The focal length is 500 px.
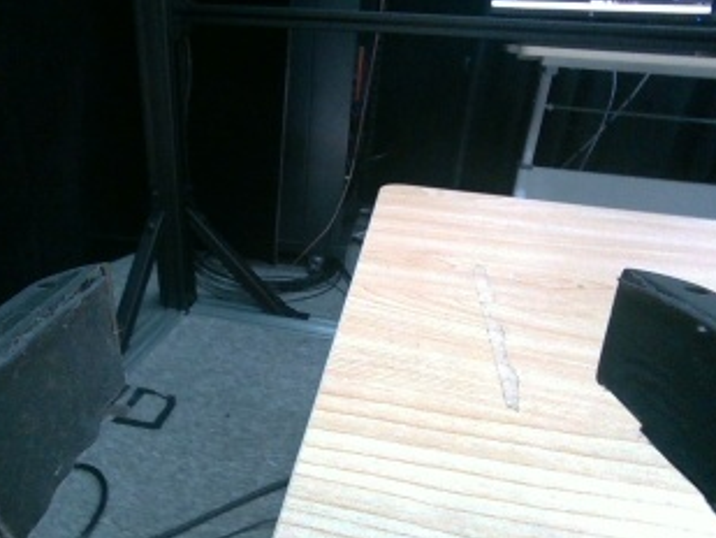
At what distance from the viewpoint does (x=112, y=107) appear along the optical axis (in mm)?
1194

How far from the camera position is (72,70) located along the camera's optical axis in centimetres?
104.6

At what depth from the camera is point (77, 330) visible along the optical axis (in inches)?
2.86

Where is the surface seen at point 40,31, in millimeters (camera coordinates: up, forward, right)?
(476, 947, -635)

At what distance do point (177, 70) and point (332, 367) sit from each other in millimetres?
1119

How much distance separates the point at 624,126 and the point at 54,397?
1950 millimetres

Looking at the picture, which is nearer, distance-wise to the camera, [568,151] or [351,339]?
[351,339]

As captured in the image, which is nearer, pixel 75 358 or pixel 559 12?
pixel 75 358

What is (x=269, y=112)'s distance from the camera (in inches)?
51.65

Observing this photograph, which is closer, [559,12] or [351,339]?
[351,339]

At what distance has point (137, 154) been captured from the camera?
52.28 inches

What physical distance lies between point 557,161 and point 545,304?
1649 millimetres

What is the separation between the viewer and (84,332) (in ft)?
0.244

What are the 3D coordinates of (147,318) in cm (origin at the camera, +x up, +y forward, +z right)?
(-14.2, 138.3, -60.1)

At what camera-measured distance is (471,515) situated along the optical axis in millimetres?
168

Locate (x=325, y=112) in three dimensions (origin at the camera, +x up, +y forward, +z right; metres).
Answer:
(0.431, 1.383, -0.092)

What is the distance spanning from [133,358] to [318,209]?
0.665 metres

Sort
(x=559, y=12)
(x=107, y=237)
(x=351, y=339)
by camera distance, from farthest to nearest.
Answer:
(x=559, y=12), (x=107, y=237), (x=351, y=339)

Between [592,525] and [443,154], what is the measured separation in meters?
1.723

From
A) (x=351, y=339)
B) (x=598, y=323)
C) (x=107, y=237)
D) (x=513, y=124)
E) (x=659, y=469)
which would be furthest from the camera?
(x=513, y=124)

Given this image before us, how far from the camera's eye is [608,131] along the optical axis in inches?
68.24

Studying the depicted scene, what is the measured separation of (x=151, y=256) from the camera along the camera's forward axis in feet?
4.063

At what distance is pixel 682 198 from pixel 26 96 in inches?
73.28
